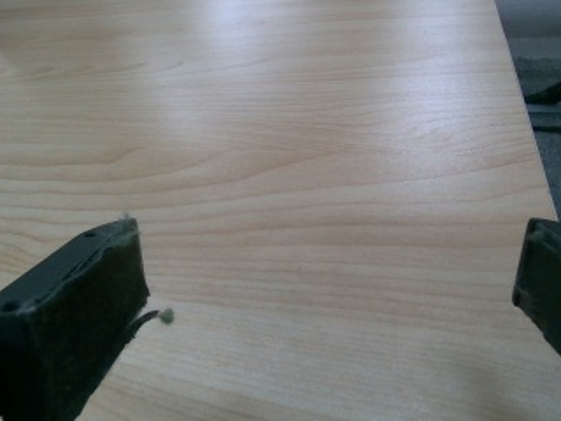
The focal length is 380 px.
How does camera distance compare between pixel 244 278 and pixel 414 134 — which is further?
pixel 414 134

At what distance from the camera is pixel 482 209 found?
0.146 metres

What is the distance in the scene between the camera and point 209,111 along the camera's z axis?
0.229m

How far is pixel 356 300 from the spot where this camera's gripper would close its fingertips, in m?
0.033

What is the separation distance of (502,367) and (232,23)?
0.308 meters

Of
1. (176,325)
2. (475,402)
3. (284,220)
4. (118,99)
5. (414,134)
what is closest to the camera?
(475,402)

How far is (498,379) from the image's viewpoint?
0.105 meters

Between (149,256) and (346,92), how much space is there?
14.0cm

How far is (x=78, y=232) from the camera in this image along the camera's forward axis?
0.578 ft

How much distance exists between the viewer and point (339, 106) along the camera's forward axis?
210 millimetres

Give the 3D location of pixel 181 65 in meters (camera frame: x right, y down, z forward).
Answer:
(-0.071, -0.105, 0.278)

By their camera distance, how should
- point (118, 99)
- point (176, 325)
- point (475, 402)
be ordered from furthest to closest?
point (118, 99), point (176, 325), point (475, 402)

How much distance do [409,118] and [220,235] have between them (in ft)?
0.368

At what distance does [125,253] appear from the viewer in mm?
82

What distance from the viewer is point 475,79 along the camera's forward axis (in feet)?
0.674

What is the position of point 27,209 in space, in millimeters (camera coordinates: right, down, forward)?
(-126, 0, 194)

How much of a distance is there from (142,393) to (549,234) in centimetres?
12.1

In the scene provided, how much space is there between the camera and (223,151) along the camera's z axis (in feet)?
0.654

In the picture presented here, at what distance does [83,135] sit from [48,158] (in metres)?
0.023

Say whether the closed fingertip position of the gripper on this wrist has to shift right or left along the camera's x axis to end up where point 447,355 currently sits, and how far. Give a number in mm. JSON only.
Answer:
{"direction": "right", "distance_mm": 37}

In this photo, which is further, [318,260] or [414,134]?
[414,134]

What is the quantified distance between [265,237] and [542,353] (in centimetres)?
10.1

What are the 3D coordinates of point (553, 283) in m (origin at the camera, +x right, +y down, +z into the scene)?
(0.056, 0.015, 0.076)

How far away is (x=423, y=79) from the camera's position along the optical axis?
0.700 ft

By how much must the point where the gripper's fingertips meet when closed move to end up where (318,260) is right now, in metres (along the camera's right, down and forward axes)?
(0.000, 0.012, 0.032)

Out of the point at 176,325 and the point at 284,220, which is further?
the point at 284,220

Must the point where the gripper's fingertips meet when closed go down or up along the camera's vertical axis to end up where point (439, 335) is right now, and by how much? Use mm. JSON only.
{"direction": "down", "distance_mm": 33}
